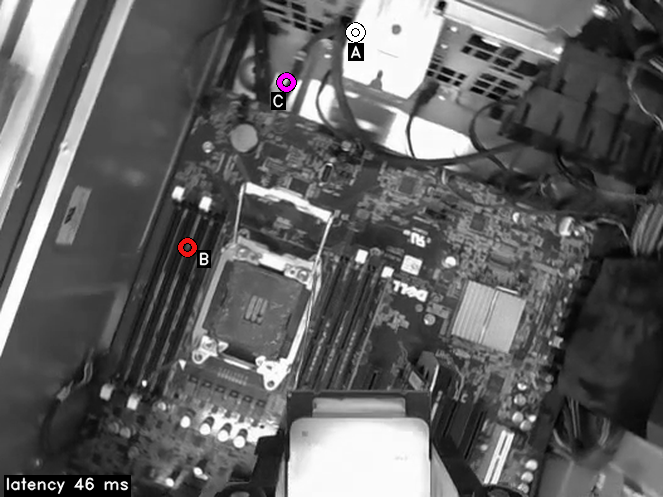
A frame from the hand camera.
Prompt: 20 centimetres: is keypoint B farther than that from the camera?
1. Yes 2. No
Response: 1

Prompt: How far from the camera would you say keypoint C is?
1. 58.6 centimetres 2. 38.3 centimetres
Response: 2

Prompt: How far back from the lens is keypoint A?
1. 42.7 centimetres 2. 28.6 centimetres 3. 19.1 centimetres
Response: 2

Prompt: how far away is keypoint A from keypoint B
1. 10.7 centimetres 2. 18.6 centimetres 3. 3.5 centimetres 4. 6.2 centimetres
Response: 2

